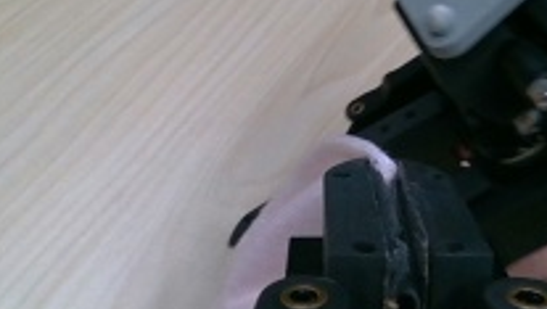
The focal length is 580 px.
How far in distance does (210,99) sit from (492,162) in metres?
0.188

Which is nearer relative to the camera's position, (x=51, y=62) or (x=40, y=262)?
(x=40, y=262)

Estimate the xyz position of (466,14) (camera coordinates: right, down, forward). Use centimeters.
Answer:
(4.6, -3.3, 13.3)

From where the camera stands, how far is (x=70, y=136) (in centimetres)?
30.1

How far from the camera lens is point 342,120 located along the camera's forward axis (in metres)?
0.317

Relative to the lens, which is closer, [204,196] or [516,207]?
[516,207]

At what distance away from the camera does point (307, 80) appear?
0.332m

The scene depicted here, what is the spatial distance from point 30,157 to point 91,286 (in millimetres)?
77

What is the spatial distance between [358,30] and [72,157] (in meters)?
0.183

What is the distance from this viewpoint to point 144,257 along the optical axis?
0.265m

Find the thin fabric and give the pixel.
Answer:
(276, 260)

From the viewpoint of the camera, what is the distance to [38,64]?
1.070ft

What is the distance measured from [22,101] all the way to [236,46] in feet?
0.387

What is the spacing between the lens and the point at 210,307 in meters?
0.252

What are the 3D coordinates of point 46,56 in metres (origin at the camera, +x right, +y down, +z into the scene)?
(-0.123, -0.053, 0.330)

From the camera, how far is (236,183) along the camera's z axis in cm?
29.0

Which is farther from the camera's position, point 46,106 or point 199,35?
point 199,35

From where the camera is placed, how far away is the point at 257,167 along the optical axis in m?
0.296
